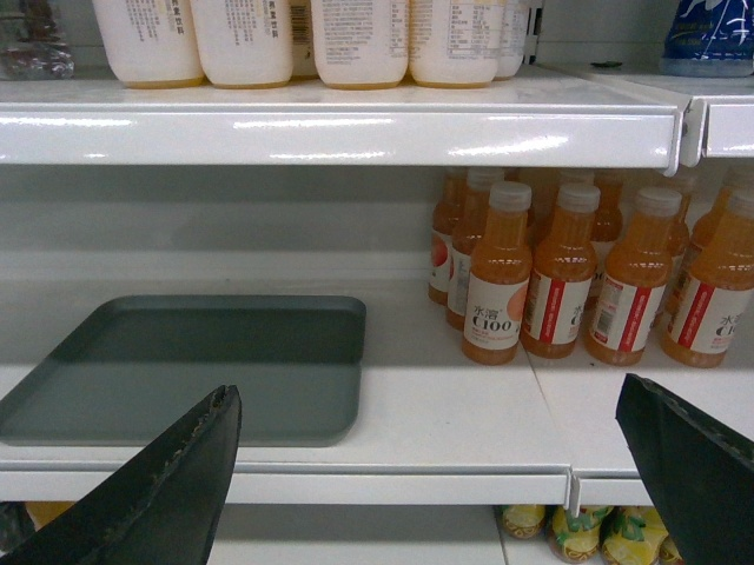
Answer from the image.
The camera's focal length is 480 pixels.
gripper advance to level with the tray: 32.6 cm
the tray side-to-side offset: Left by 12.4 cm
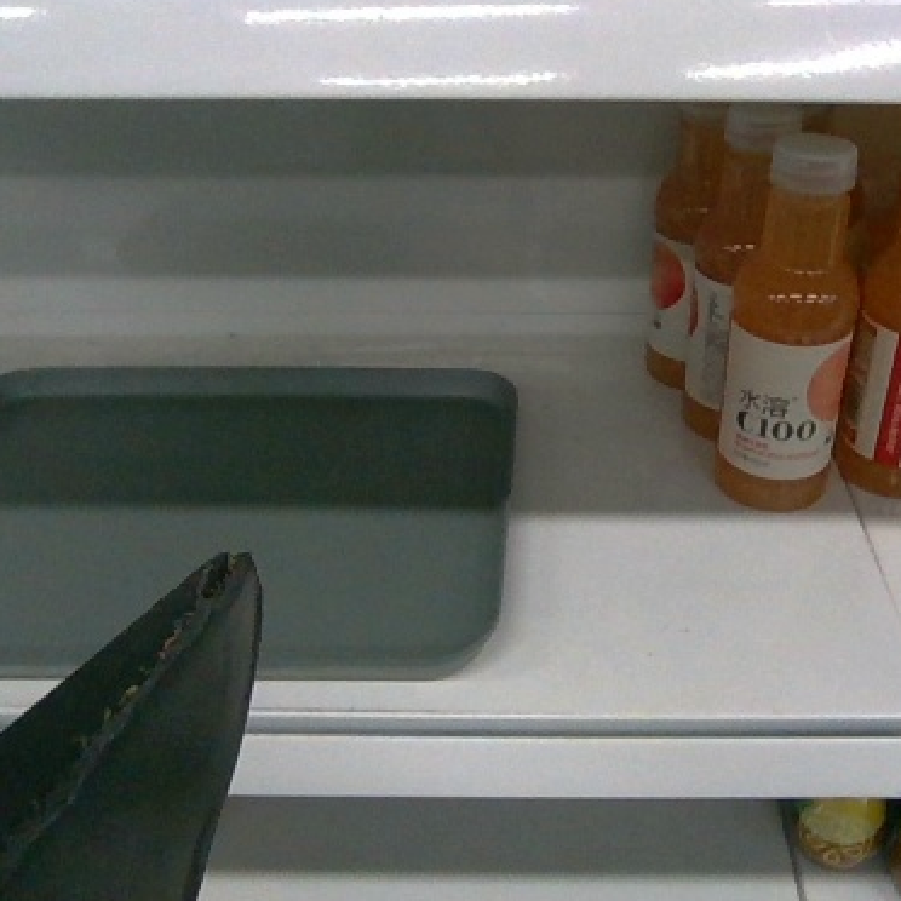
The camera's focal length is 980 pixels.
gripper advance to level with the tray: 27.8 cm
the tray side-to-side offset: Left by 9.1 cm
